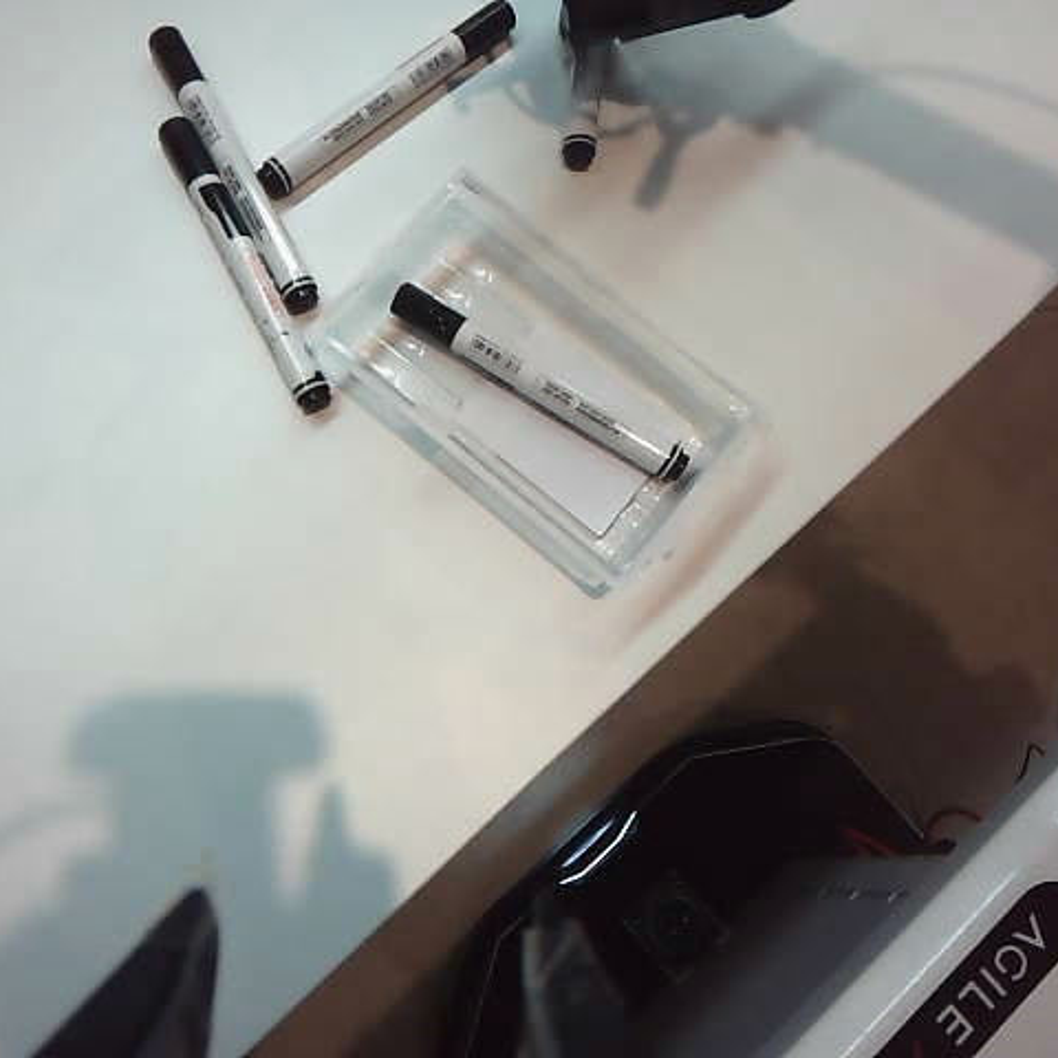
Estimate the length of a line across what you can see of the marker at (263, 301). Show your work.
True size ≈ 14.6 cm
Edge pixels: (169, 119), (319, 409)
Size in pixels = √((319 − 169)² + (409 − 119)²) = 326 px
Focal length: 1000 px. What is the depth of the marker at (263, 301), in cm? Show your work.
Depth = focal length × true size / size in pixels = 1000 × 14.6 / 326 = 44.8 cm
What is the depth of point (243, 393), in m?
0.430
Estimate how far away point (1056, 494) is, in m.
1.263
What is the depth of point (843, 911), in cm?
79.1
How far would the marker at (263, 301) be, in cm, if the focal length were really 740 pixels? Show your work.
Depth = focal length × true size / size in pixels = 740 × 14.6 / 326 = 33.1 cm
